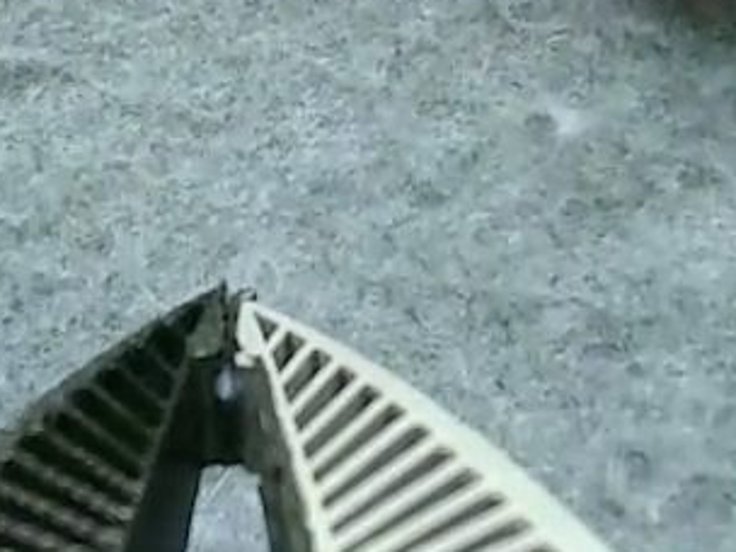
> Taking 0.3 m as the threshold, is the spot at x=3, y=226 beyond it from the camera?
No.
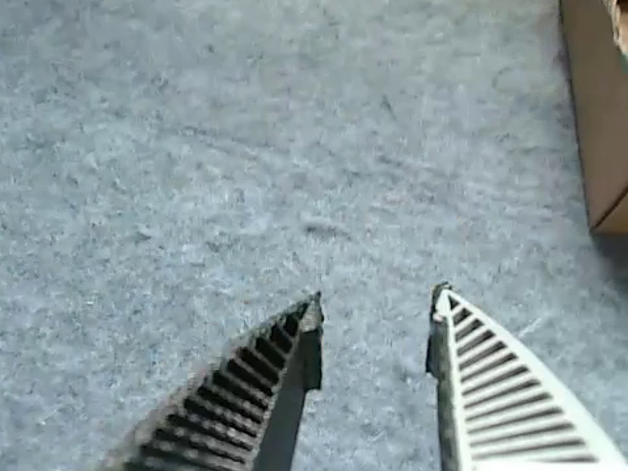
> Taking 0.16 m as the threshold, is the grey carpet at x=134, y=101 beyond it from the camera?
Yes.
